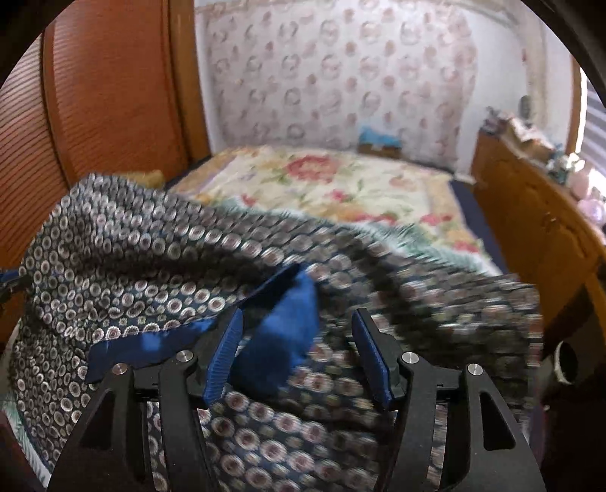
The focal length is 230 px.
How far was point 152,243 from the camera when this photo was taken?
208 millimetres

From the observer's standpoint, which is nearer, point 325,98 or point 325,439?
point 325,439

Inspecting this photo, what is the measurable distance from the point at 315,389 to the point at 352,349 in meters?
0.042

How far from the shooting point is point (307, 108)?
166.5 cm

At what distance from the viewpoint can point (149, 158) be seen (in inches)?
36.13

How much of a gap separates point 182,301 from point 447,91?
6.775 ft

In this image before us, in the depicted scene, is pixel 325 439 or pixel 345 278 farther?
pixel 345 278

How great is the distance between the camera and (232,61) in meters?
1.463

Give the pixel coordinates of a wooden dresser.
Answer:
(530, 212)

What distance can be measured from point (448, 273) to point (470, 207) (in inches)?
37.18

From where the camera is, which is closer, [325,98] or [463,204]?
[463,204]

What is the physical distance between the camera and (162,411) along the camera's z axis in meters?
0.045

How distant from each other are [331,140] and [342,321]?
1.917 m

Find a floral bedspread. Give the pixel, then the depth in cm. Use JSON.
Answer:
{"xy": [341, 186], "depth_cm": 95.2}

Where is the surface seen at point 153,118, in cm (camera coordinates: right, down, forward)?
(-71.0, -65.5, 85.5)

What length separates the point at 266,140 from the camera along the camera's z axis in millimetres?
1942

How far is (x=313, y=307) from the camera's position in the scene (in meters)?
0.164

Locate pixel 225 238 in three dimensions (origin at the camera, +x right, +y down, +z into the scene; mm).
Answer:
(-66, -12, 210)

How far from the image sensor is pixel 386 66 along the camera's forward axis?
126.1 cm

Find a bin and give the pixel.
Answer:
[564, 363]
